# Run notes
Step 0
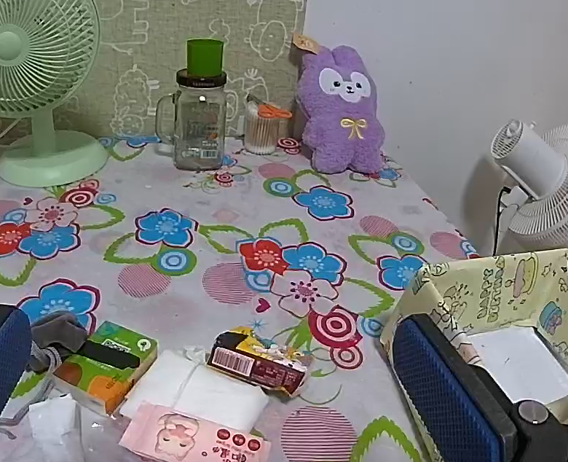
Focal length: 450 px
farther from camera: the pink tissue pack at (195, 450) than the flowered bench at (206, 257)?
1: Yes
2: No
2
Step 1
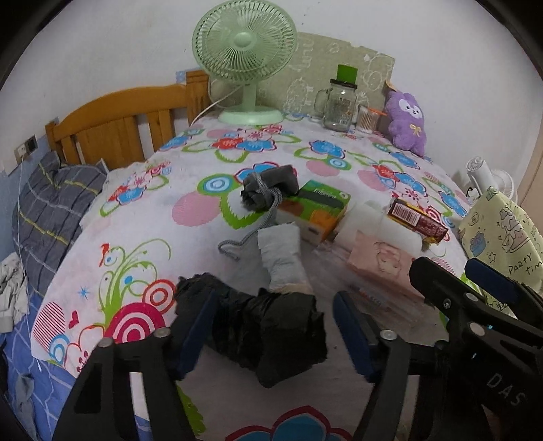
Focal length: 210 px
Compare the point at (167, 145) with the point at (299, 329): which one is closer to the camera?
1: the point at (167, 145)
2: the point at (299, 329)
2
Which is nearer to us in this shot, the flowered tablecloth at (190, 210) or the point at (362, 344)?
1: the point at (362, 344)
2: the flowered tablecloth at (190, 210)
1
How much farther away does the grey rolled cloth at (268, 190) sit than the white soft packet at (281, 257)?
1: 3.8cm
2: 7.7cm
1
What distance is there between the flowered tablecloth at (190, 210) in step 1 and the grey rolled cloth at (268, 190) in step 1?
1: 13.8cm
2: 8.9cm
2
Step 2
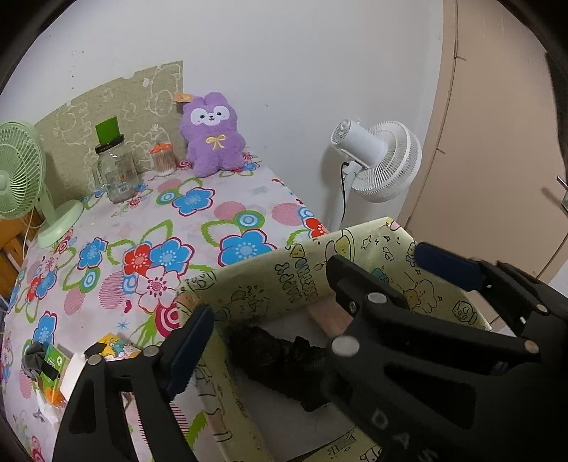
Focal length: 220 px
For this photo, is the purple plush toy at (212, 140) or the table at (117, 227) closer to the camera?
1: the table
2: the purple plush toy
1
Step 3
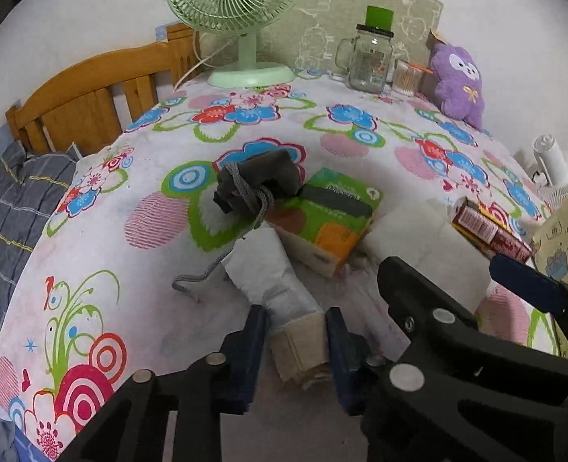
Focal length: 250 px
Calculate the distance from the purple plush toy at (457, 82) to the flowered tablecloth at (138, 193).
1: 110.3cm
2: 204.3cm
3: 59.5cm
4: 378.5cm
3
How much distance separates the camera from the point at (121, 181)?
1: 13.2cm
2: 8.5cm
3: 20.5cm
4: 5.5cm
3
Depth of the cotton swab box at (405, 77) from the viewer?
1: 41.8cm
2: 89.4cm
1
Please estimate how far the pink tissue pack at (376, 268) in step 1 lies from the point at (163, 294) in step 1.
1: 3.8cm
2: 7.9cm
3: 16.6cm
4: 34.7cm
3
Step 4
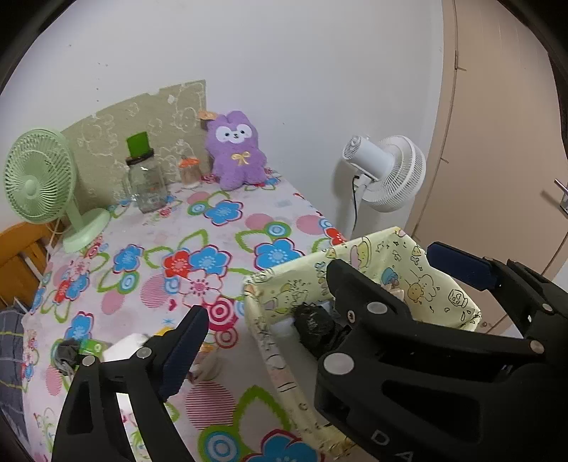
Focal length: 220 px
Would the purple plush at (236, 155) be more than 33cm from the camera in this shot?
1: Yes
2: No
1
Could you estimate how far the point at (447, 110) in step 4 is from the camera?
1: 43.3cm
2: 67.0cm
2
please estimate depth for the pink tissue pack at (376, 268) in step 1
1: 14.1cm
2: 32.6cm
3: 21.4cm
1
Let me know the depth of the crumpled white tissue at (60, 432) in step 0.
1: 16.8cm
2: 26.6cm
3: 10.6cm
2
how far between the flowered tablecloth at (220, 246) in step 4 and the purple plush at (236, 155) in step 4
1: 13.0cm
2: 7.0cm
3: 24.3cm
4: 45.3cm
3
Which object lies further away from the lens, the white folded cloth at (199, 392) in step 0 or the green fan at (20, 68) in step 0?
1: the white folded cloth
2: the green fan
2
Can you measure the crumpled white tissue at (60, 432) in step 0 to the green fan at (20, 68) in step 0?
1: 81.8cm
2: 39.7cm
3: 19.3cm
2
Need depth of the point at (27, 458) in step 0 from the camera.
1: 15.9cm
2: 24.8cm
2
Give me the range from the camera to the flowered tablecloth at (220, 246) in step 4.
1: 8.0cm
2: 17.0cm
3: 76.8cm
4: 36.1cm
4
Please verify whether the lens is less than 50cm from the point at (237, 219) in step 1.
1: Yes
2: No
1
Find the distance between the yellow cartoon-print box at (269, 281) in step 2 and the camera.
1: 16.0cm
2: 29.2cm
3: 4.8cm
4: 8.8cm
1
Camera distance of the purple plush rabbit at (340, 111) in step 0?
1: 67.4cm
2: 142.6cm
1
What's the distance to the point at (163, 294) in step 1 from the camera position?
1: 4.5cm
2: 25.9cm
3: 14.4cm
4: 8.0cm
3
